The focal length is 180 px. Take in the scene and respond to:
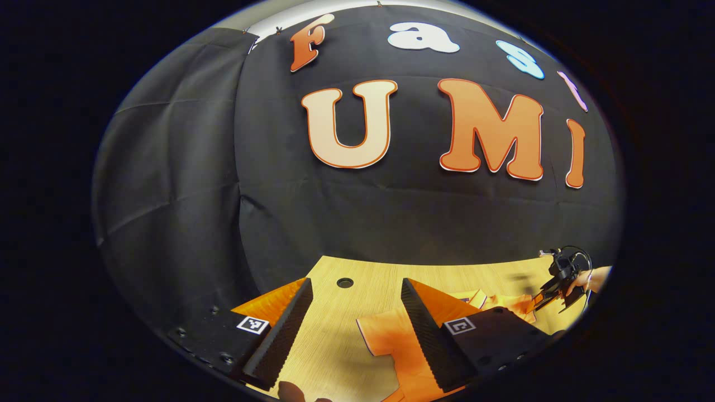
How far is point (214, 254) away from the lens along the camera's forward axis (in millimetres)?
454

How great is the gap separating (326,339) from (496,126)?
0.78 m

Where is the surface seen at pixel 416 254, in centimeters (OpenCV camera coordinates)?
(21.9, 20.6, 61.9)

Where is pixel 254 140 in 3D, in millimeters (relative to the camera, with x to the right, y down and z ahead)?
(-380, -274, 541)

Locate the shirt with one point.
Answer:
(391, 340)

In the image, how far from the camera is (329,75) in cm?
44.3

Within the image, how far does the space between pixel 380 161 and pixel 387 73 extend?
12.86 inches

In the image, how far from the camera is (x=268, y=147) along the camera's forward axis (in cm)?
56.6

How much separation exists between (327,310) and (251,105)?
843mm

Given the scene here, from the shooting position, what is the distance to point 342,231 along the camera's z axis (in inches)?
26.44

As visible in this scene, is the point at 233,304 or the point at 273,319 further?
the point at 233,304

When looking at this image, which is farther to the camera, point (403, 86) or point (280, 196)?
point (280, 196)

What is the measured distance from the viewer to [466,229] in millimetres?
525

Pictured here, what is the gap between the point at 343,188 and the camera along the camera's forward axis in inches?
23.72

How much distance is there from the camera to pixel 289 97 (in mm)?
530

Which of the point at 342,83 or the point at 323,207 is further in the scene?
the point at 323,207

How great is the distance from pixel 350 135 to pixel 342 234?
40.8cm

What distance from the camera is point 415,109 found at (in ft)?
1.37
